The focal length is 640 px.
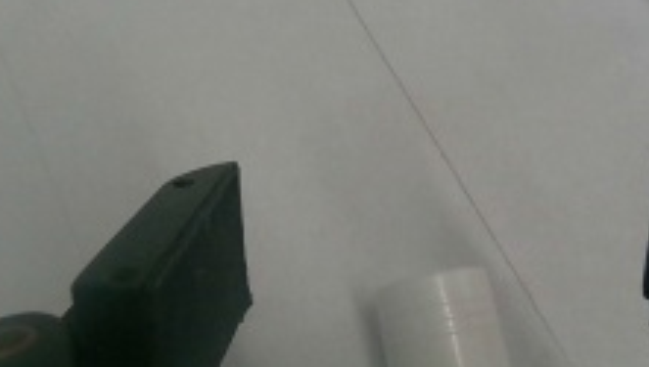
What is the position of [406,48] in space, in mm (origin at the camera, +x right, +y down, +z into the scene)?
(23, -37, 173)

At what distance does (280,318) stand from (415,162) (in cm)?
5.1

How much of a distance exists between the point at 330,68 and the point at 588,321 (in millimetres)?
93

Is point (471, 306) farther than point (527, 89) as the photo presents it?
No

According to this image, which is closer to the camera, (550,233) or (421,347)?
(421,347)

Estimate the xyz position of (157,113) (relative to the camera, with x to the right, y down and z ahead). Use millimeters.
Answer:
(-43, -19, 173)

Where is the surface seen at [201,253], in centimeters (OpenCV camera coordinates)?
(-1.6, 0.9, 8.5)

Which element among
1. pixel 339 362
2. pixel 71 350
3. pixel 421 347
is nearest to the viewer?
pixel 71 350

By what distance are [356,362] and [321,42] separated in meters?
0.085

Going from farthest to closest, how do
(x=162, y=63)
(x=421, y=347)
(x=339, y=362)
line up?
(x=162, y=63) → (x=339, y=362) → (x=421, y=347)

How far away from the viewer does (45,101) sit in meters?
0.177

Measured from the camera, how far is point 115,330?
0.071m

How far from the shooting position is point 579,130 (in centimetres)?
16.3

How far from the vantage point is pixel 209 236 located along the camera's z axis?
3.51 inches

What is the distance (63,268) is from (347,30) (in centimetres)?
9.5

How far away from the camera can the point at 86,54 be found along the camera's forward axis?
18.0cm

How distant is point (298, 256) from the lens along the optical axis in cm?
16.0

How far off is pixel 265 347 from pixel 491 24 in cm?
10.4

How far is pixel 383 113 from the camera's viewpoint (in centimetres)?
16.9

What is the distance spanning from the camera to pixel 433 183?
0.162m

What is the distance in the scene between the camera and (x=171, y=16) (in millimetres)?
181

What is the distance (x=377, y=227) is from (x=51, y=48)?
102 millimetres

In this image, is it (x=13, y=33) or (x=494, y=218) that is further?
(x=13, y=33)
